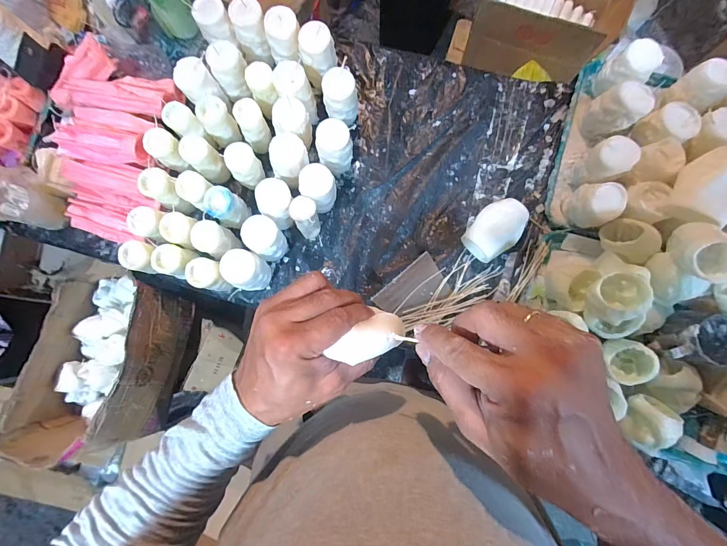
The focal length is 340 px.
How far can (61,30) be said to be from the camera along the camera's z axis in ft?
2.392

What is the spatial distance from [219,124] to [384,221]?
35.1 centimetres

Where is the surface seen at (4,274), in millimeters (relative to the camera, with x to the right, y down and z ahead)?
(-1125, 4, 1073)

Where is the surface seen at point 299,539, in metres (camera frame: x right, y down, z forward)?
(-0.038, 0.157, 0.202)

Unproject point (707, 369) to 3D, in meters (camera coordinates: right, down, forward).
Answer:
(0.569, 0.160, 0.565)

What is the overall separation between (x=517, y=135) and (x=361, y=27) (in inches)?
45.93

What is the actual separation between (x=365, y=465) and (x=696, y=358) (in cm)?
58.6

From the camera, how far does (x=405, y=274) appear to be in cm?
66.5

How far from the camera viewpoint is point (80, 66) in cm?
64.2

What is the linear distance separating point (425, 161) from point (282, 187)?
0.290 m

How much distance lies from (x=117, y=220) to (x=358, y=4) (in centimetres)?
135.6

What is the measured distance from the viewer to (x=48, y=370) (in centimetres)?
74.9

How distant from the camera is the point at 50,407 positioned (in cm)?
78.6

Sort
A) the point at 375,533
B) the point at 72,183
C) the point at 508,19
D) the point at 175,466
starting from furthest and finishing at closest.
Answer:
the point at 508,19
the point at 72,183
the point at 175,466
the point at 375,533

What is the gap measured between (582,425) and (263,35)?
752 millimetres

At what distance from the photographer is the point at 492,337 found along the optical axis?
0.686 ft

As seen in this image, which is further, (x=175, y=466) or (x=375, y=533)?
(x=175, y=466)

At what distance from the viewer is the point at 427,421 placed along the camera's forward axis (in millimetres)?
301

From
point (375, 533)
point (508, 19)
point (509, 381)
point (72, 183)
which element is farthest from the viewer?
point (508, 19)

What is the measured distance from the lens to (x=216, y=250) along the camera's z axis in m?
0.584

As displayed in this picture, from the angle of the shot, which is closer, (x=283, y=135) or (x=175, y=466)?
(x=175, y=466)

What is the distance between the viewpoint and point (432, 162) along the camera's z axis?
26.85 inches

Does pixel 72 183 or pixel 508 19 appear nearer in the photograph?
pixel 72 183
